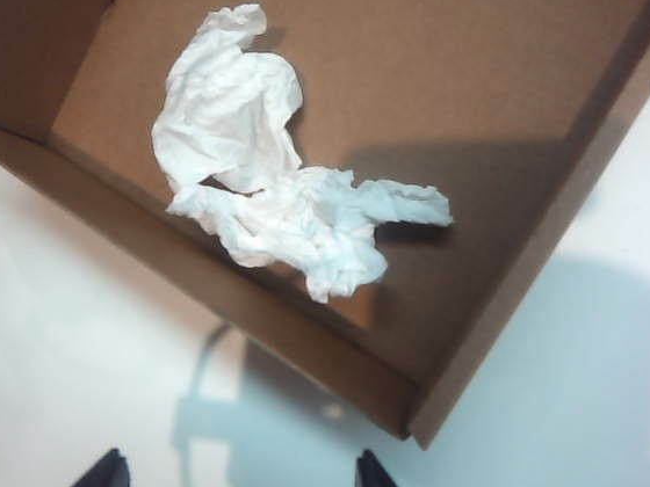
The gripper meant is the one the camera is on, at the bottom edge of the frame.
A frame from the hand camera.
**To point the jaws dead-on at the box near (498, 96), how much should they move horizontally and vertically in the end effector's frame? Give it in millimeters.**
You'd move 74 millimeters right and 38 millimeters up.

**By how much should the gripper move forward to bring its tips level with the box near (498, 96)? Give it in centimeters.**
11.6 centimeters.

